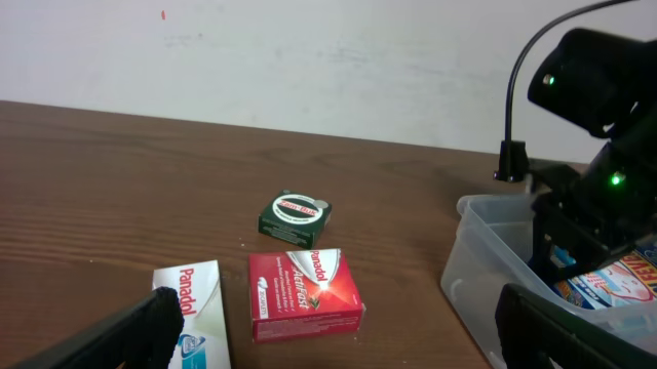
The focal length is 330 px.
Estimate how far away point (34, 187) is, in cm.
37.9
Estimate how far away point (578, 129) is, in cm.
64.2
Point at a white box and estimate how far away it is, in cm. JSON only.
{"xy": [201, 347], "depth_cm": 22.1}
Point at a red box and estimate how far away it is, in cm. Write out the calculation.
Location: (306, 303)
Opposite edges: (250, 298), (356, 290)
Span in pixels = √((356 - 250)² + (298 - 290)²) = 106 px
Real span ≈ 8.6 cm
Depth = focal length × real span / span in pixels = 330 × 8.6 / 106 = 26.8 cm
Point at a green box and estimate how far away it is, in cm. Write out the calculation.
Location: (295, 216)
Opposite edges: (265, 207), (323, 227)
Span in pixels = √((323 - 265)² + (227 - 207)²) = 61 px
Real span ≈ 6.8 cm
Depth = focal length × real span / span in pixels = 330 × 6.8 / 61 = 36.8 cm
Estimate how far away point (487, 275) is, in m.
0.27
